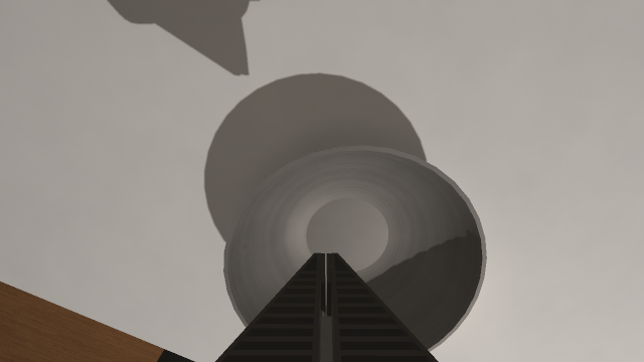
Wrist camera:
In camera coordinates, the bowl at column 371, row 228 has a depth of 10.0 inches.
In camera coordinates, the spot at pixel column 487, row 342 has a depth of 11.7 inches.
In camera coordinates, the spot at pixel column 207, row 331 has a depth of 11.4 inches.
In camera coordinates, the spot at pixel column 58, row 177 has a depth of 9.6 inches.
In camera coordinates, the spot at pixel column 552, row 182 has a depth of 9.7 inches.
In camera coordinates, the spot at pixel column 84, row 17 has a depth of 8.2 inches.
